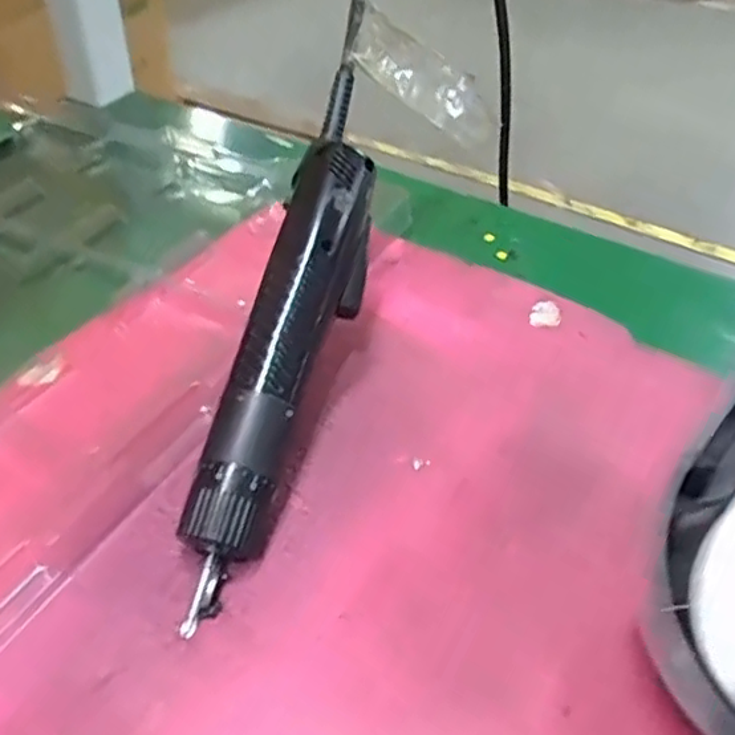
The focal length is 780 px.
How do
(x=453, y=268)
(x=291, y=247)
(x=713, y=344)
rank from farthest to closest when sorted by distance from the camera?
(x=453, y=268) → (x=713, y=344) → (x=291, y=247)

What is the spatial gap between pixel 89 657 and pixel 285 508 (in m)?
0.094

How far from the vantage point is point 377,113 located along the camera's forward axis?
16.00 inches

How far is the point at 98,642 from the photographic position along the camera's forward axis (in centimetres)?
28.8

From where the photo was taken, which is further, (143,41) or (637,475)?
(143,41)

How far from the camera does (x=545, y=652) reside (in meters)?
0.286

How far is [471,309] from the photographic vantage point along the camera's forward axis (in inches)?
17.24

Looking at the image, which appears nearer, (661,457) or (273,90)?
(661,457)

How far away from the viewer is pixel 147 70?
1.534 metres

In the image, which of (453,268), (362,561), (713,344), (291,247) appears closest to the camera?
(362,561)

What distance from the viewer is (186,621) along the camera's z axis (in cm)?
29.6

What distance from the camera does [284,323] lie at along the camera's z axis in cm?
32.9

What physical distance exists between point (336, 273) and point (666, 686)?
0.685 feet

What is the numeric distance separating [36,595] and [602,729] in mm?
212

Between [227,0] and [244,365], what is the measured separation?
189.5 cm

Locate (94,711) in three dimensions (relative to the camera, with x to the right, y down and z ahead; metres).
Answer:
(-0.093, 0.118, 0.269)

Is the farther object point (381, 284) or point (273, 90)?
point (273, 90)

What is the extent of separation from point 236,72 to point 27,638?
2.013 m

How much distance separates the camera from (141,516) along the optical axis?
1.079 feet

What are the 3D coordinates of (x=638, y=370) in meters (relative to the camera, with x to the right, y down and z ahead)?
(0.140, 0.002, 0.404)

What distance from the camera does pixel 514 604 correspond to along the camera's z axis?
0.989ft

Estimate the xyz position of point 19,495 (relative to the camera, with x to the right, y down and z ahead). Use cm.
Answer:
(-15.0, 5.5, 33.9)

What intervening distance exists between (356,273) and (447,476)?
10.2 centimetres
